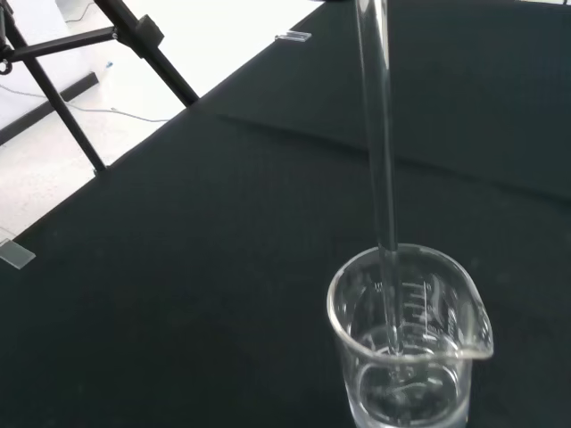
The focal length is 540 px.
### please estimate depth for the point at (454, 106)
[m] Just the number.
0.524

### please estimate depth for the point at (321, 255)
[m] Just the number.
0.411

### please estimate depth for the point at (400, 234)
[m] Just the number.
0.414

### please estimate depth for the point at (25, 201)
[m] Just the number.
1.786

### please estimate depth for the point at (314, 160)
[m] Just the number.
0.500

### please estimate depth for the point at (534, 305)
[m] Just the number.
0.348

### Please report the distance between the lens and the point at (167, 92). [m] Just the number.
2.145

